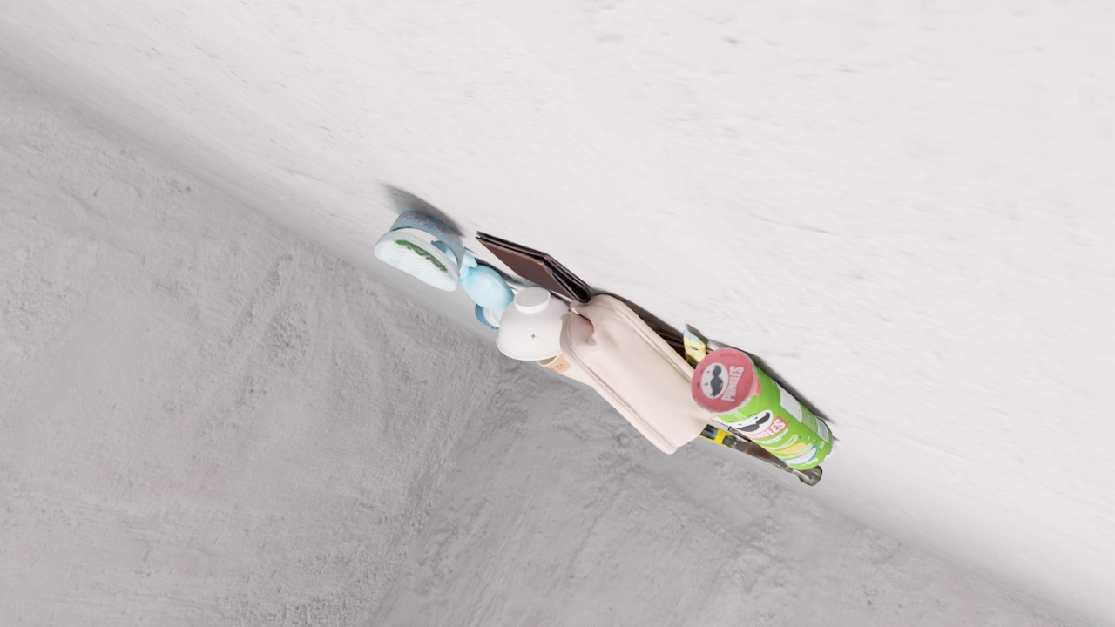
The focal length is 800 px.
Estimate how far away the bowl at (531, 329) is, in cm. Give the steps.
Edge pixels: (531, 287), (531, 361)
Actual size parallel to the image plane ≈ 10.1 cm
Size in pixels = 361 - 287 = 74 px
Depth = focal length × actual size / size in pixels = 800 × 10.1 / 74 = 109.2 cm
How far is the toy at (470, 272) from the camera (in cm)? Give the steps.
Edge pixels: (436, 241), (502, 311)
Actual size parallel to the image plane ≈ 14.0 cm
Size in pixels = √((502 - 436)² + (311 - 241)²) = 96 px
Depth = focal length × actual size / size in pixels = 800 × 14.0 / 96 = 116.7 cm
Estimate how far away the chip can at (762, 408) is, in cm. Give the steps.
Edge pixels: (699, 362), (827, 456)
Actual size parallel to the image plane ≈ 17.6 cm
Size in pixels = √((827 - 699)² + (456 - 362)²) = 159 px
Depth = focal length × actual size / size in pixels = 800 × 17.6 / 159 = 88.6 cm
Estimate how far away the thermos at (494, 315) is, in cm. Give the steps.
Edge pixels: (475, 304), (508, 304)
Actual size parallel to the image plane ≈ 5.6 cm
Size in pixels = 508 - 475 = 33 px
Depth = focal length × actual size / size in pixels = 800 × 5.6 / 33 = 135.8 cm
